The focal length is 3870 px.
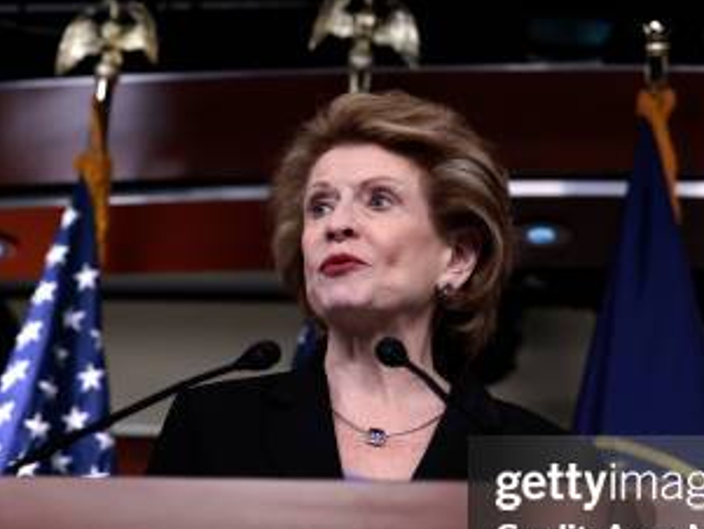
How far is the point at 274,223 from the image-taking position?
4.76 m

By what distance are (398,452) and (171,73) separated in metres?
4.08

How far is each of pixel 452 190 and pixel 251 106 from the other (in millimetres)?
3528

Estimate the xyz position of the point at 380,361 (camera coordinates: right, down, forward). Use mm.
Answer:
(30, 105, 4186)

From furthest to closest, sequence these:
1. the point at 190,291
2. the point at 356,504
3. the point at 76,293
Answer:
1. the point at 190,291
2. the point at 76,293
3. the point at 356,504

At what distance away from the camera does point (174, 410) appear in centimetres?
423

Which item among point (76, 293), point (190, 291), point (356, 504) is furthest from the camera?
point (190, 291)

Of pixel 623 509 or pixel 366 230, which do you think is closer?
pixel 623 509

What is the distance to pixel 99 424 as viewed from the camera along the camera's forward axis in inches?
132

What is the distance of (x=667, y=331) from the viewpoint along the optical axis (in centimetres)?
688

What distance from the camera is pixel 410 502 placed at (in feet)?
8.23

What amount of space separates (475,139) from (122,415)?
1.31 m

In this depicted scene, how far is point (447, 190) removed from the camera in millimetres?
4491

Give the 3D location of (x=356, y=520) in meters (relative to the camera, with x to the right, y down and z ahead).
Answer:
(0.00, 0.17, 2.50)

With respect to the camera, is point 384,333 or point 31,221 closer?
point 384,333

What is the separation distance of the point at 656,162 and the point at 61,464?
52.6 inches

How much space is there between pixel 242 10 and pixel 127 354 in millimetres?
3701

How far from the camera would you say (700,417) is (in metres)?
6.78

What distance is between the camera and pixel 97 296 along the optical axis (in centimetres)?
721

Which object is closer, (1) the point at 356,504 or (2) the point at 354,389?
(1) the point at 356,504

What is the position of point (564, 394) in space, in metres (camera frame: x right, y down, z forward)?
(0.68, 0.41, 12.36)

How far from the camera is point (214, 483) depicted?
255 cm

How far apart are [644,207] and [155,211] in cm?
146
